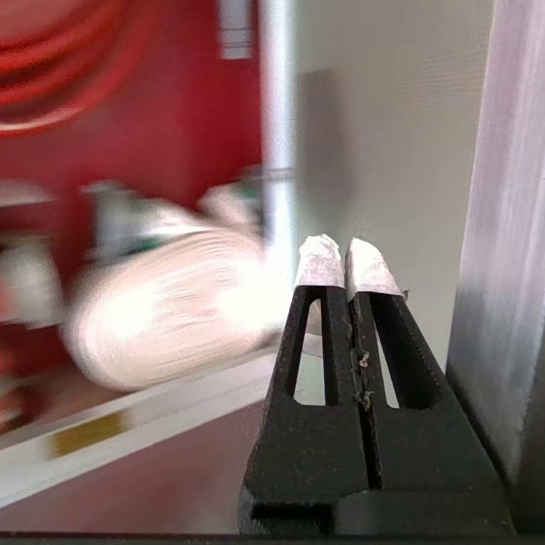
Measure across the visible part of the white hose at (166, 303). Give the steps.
Actual size ≈ 18.1 cm
Edge pixels: (149, 251), (189, 372)
Apparent size = √((189 − 149)² + (372 − 251)²) = 127 px
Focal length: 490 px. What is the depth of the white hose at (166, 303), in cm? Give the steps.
Distance = focal length × actual size / apparent size = 490 × 18.1 / 127 = 69.8 cm
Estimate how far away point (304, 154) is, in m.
0.625
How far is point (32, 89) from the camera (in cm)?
53.6
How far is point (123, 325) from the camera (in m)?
0.626
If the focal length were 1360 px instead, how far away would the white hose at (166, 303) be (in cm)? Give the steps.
Distance = focal length × actual size / apparent size = 1360 × 18.1 / 127 = 193.8 cm
